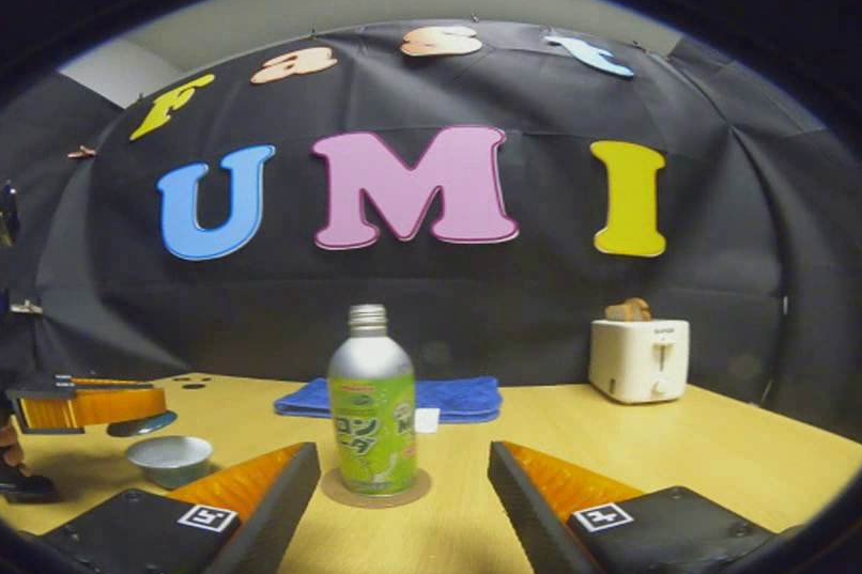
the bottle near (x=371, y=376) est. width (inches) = 2.4
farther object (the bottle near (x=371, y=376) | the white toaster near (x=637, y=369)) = white toaster
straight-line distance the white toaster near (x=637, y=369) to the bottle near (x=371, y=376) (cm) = 39.0
